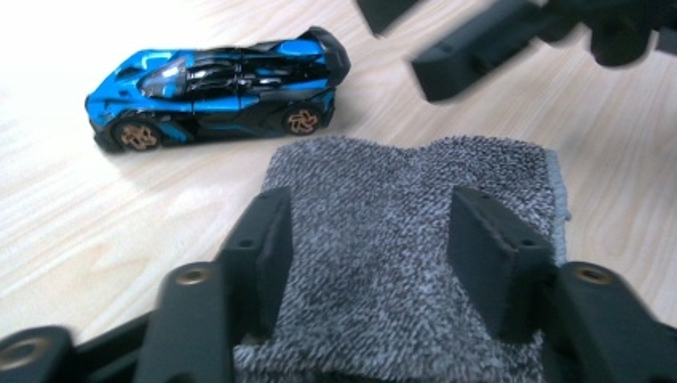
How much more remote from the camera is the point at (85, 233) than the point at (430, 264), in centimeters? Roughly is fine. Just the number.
4
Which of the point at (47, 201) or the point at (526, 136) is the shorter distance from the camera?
point at (47, 201)
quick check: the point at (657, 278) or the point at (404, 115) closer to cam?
point at (657, 278)
